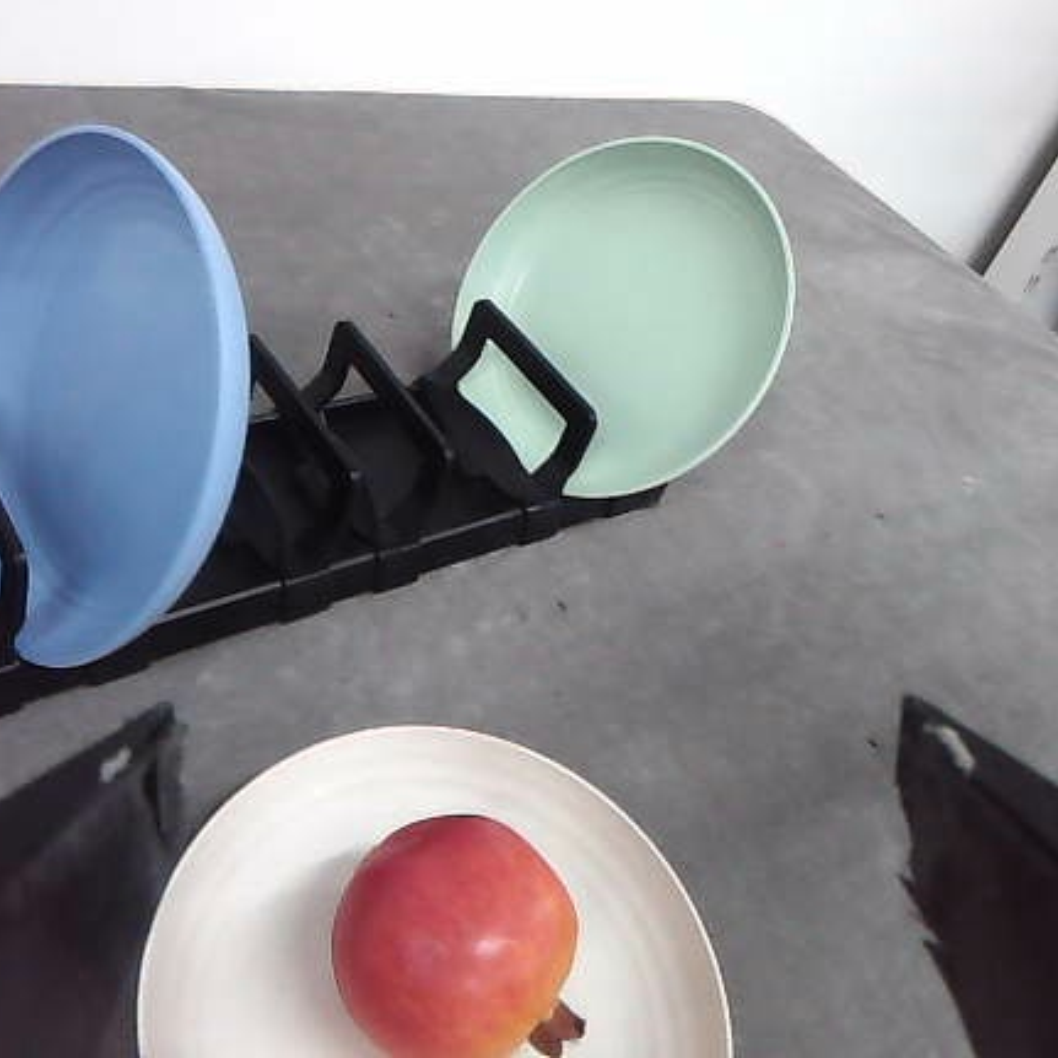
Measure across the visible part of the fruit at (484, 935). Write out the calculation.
True size ≈ 8.0 cm
Edge pixels: (331, 942), (574, 931)
Size in pixels = √((574 - 331)² + (942 - 931)²) = 243 px
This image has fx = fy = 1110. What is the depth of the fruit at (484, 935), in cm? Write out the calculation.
Distance = focal length · true size / size in pixels = 1110 · 8.0 / 243 = 36.5 cm
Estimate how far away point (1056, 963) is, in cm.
9.3
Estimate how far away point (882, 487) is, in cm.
72.6
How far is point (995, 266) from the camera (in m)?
1.69
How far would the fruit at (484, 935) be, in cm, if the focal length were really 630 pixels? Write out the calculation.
Distance = focal length · true size / size in pixels = 630 · 8.0 / 243 = 20.7 cm
